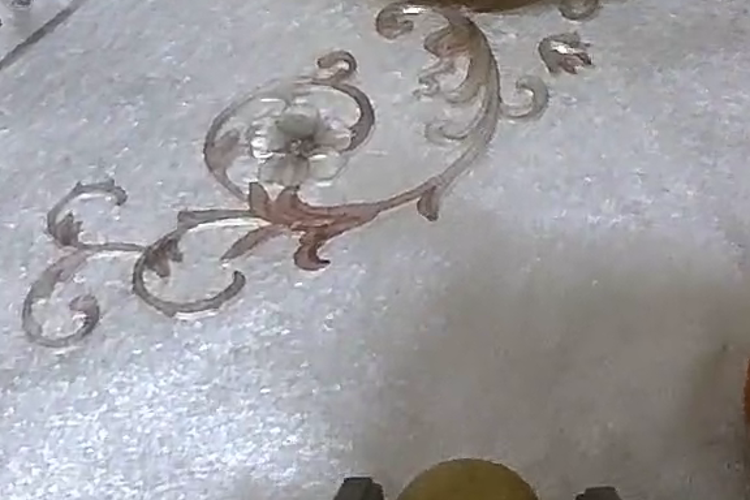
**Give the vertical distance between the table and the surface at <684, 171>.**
Measured up from the table, the surface at <684, 171> is at 0mm.

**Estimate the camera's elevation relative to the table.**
The lens's height over the table is 168mm.

